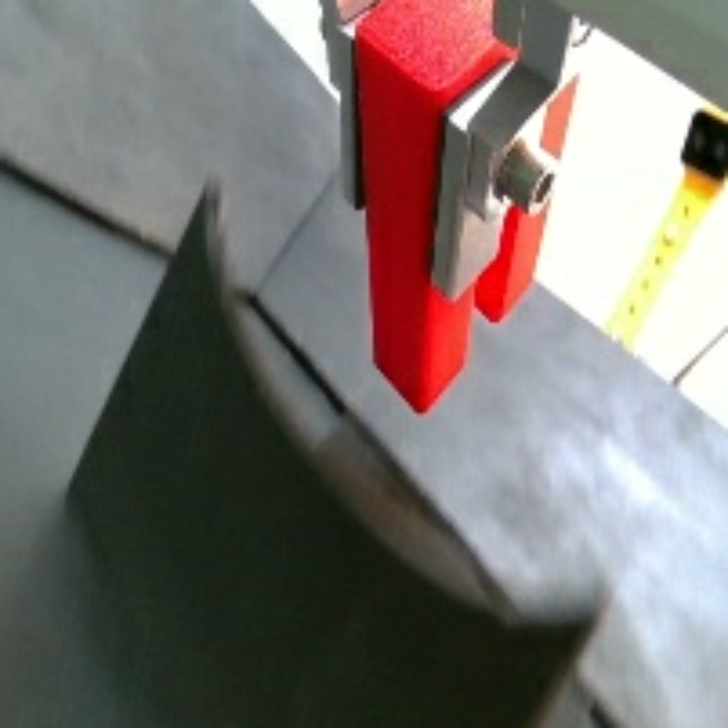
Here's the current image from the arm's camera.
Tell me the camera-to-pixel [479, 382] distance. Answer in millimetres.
400 mm
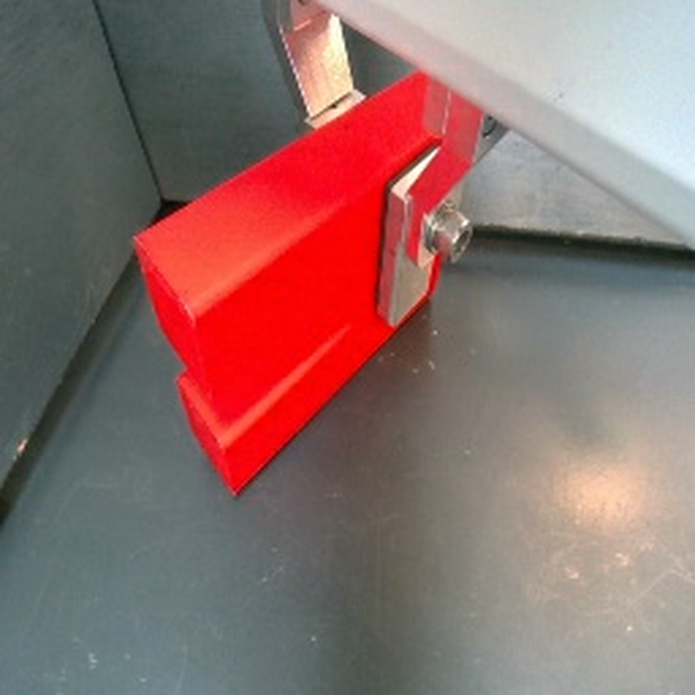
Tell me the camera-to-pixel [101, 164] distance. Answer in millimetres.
183 mm
